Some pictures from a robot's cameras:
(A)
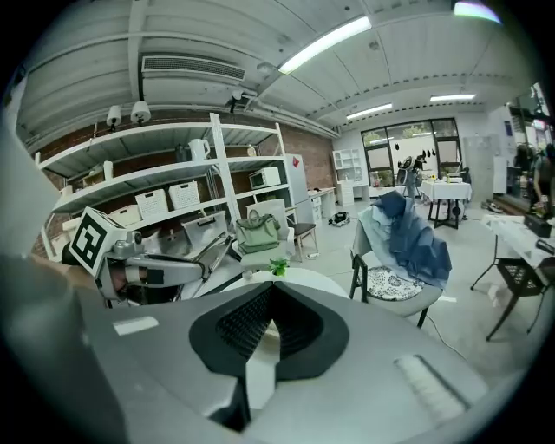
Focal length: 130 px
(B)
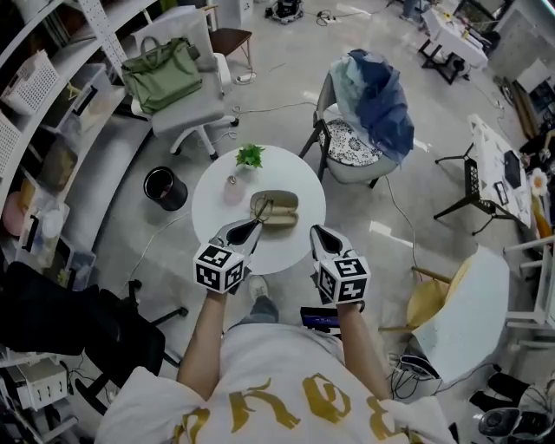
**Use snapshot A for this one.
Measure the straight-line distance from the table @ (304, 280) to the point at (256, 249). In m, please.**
0.83 m

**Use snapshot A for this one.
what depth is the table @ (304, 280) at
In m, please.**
0.46 m

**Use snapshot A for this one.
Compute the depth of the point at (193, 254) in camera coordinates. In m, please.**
1.11 m

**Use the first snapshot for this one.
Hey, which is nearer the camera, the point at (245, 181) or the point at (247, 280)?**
the point at (247, 280)

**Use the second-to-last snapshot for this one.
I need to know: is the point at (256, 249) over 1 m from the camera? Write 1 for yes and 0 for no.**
1

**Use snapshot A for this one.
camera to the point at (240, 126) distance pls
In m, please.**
1.40 m

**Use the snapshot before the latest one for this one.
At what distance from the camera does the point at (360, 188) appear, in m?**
4.02 m

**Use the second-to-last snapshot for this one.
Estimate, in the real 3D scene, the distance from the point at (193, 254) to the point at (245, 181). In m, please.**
1.40 m

